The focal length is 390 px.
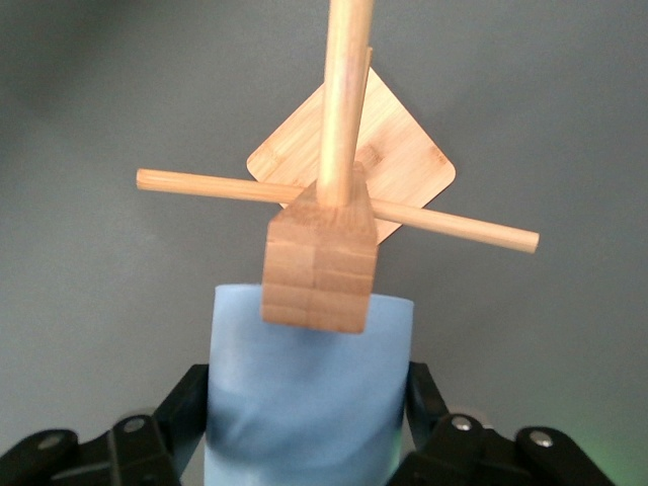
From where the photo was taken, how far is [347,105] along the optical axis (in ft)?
0.321

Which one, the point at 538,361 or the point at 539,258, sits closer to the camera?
the point at 539,258

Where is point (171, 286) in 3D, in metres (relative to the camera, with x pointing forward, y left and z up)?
(0.466, 0.185, -0.049)

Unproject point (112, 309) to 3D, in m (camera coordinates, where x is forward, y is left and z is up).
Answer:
(0.479, 0.264, -0.080)

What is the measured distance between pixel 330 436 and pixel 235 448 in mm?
30

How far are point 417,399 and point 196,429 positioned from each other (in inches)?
3.06

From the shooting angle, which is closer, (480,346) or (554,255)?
(554,255)

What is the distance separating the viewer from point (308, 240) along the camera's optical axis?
0.287 feet

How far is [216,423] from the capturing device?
12.3 cm

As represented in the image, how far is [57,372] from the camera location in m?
0.508

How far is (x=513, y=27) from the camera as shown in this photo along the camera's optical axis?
1.224 ft

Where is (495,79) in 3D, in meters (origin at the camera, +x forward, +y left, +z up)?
(0.385, -0.167, 0.164)

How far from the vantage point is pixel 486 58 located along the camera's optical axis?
38.1 cm

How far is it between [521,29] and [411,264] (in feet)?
0.839

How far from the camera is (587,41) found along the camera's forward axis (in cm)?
37.1

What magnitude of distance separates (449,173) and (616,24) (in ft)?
0.663

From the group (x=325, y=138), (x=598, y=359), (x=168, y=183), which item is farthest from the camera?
(x=598, y=359)

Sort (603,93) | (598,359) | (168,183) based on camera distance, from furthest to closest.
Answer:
(598,359) → (603,93) → (168,183)

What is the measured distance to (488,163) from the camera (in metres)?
0.405

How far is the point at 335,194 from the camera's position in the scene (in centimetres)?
11.1

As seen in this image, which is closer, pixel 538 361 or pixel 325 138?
pixel 325 138

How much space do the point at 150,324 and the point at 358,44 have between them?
473mm

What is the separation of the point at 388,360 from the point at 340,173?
0.058 meters
